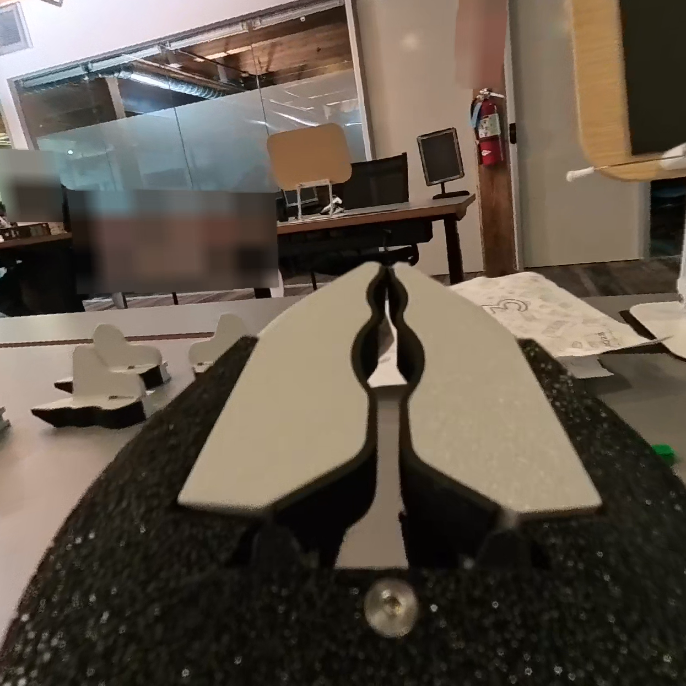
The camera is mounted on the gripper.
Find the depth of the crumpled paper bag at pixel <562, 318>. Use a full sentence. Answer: The depth of the crumpled paper bag at pixel <562, 318> is 35.3 cm.
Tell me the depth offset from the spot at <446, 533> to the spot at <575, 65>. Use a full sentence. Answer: How much farther the spot at <575, 65> is than the spot at <446, 533> from the camera: 27.9 cm.
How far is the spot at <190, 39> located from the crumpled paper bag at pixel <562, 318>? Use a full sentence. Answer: The estimated distance from the crumpled paper bag at pixel <562, 318> to the spot at <190, 39> is 479.6 cm.
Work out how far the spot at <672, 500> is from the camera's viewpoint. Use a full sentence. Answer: Seen from the camera, the spot at <672, 500> lies at a depth of 6.3 cm.
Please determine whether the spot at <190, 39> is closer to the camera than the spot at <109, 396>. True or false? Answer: False.
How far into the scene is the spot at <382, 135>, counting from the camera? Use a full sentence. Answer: The distance between the lens and the spot at <382, 135> is 368.3 cm.
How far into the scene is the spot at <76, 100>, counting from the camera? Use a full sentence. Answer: The scene depth at the spot at <76, 100> is 458.4 cm.
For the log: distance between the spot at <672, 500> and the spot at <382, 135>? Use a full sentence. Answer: Taking depth into account, the spot at <672, 500> and the spot at <382, 135> are 408.0 cm apart.
